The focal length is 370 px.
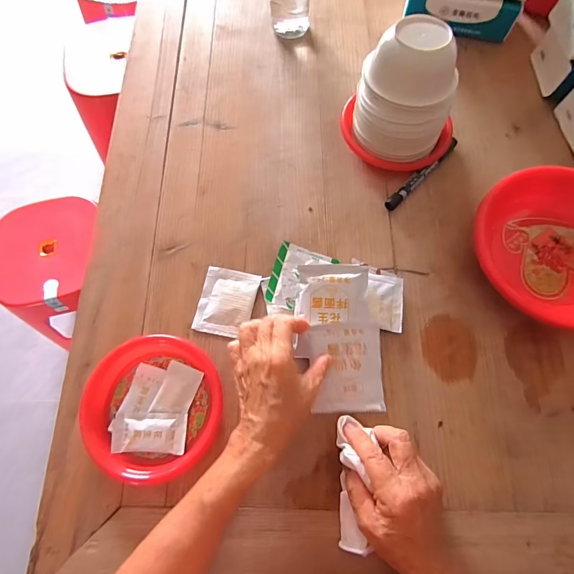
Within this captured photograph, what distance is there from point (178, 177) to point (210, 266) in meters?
0.143

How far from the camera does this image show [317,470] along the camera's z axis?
37.1cm

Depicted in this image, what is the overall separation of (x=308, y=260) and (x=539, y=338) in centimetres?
27.4

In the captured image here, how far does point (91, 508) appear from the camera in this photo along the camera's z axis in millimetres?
367

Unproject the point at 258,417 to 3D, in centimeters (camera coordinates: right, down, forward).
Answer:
(-2.5, 11.4, 31.7)

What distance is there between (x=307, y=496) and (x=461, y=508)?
0.152 m

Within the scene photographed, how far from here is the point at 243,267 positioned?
0.447 m

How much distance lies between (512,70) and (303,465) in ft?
2.042

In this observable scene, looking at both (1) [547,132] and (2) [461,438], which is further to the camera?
(1) [547,132]

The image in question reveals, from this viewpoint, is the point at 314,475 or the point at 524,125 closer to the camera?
the point at 314,475

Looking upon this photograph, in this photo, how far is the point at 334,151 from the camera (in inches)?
19.62

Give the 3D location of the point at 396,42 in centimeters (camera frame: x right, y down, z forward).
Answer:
(11.6, -26.0, 38.7)

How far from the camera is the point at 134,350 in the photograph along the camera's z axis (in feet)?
1.320

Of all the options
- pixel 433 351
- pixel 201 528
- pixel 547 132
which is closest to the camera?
pixel 201 528

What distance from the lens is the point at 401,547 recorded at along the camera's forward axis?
0.999ft

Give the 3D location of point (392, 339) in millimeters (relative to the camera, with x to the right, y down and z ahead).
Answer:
(118, 59, 409)

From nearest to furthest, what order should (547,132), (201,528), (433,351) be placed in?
1. (201,528)
2. (433,351)
3. (547,132)

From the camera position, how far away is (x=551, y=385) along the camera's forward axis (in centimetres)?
39.3

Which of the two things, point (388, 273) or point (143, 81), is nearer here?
point (388, 273)

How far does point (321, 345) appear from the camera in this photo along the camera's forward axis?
0.392 metres

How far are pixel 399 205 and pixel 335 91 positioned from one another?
8.13 inches

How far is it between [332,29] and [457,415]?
58.3cm

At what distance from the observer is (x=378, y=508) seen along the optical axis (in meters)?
0.325
